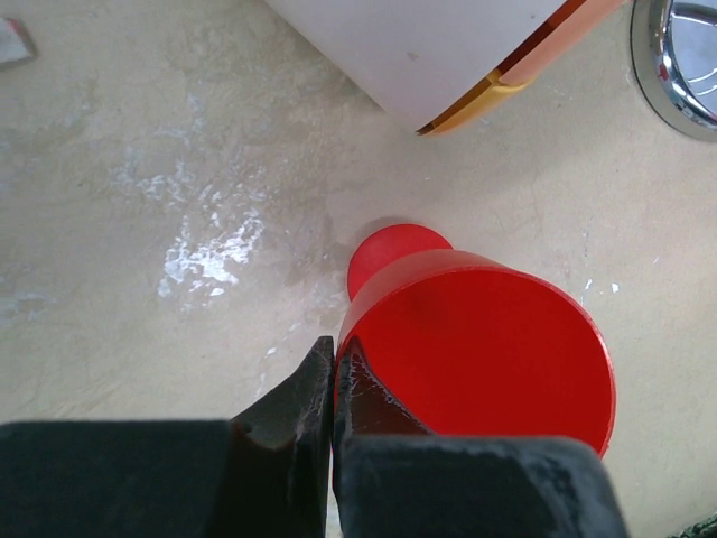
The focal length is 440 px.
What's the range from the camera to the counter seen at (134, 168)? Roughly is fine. Its depth is about 0.26 m.
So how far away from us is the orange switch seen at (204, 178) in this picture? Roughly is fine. I can't find the orange switch in this picture.
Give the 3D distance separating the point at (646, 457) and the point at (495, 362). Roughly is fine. Around 0.28 m.
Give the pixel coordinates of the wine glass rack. I don't see the wine glass rack anywhere in the frame.
